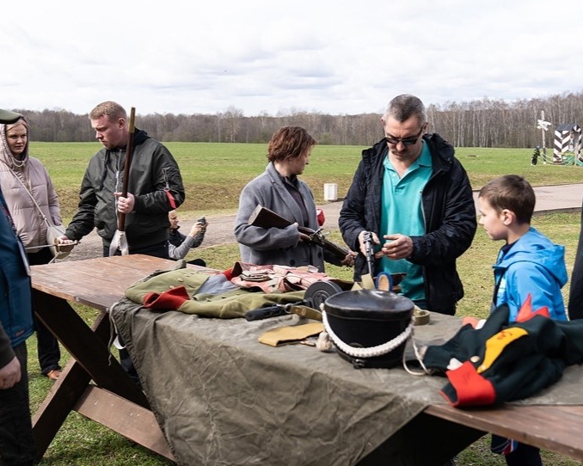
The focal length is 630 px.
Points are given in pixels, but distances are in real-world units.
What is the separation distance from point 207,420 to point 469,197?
6.18 feet

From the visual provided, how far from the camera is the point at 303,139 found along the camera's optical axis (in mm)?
3900

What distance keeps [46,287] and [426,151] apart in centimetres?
220

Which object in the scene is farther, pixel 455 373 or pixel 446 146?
pixel 446 146

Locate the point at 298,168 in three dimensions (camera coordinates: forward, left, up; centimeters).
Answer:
(398, -5, 41)

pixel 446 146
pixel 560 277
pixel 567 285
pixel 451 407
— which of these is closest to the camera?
pixel 451 407

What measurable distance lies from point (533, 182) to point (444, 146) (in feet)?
86.7

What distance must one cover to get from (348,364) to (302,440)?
0.31m

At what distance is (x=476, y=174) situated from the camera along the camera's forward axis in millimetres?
30682

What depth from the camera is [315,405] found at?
2.10m

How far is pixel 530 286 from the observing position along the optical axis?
8.45 feet

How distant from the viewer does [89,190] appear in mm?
4907

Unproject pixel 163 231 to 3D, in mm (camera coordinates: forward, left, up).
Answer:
(4883, 989, 10)

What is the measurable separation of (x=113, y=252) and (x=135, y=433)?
155cm

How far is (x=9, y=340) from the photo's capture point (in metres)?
2.45

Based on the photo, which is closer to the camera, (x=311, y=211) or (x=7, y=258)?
(x=7, y=258)

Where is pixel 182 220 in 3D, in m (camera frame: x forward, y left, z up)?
(15.19, 2.62, 0.30)

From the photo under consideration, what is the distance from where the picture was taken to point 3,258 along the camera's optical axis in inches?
98.6

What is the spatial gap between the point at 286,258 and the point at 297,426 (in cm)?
179

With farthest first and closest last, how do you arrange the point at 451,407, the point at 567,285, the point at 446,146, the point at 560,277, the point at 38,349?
the point at 567,285 → the point at 38,349 → the point at 446,146 → the point at 560,277 → the point at 451,407

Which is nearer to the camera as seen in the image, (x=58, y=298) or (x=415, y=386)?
(x=415, y=386)

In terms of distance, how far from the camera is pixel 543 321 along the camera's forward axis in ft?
6.30

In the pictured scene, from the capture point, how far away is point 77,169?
91.5ft
